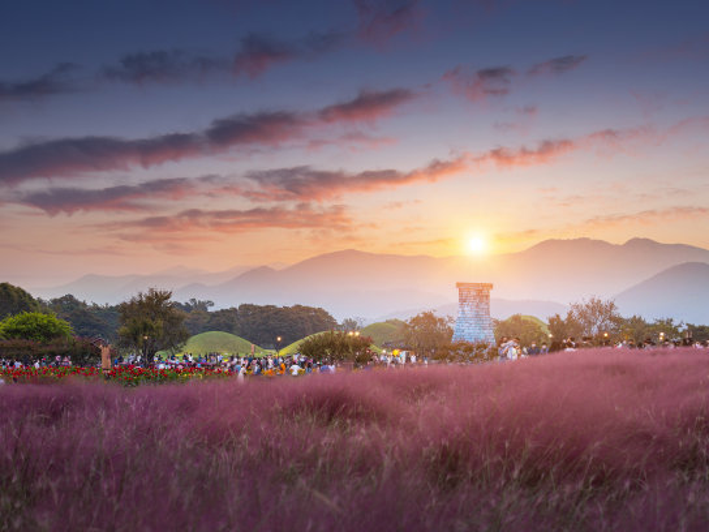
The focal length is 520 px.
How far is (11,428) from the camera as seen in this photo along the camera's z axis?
12.9 ft

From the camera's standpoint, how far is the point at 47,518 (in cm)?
231

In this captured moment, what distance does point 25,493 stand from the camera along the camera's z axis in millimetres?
2938

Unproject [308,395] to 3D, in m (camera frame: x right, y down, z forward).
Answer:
(-0.53, 1.48, 5.93)

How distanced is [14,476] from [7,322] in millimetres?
52601

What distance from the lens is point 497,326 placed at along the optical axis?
69.9 metres

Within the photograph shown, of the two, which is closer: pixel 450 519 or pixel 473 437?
pixel 450 519

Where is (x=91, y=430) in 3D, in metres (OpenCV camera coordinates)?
(-2.00, 1.26, 3.94)

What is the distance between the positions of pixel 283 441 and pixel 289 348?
69.2 meters

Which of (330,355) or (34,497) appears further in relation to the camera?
(330,355)

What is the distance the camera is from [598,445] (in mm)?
3588

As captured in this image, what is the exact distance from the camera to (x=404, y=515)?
2.43 metres

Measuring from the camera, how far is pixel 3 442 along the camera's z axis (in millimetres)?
3493

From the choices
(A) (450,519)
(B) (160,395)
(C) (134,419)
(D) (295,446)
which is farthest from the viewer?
(B) (160,395)

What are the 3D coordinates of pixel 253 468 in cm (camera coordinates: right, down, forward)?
(-65, 130, 333)

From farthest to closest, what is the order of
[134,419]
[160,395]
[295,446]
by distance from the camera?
1. [160,395]
2. [134,419]
3. [295,446]

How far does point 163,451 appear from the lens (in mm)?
3539

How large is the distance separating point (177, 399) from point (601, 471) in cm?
471

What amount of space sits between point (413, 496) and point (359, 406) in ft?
9.64

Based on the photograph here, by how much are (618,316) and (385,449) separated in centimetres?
6182

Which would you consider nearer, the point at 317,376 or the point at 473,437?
the point at 473,437

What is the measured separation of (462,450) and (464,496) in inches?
34.9

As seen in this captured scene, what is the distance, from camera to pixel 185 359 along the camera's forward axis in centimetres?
3358
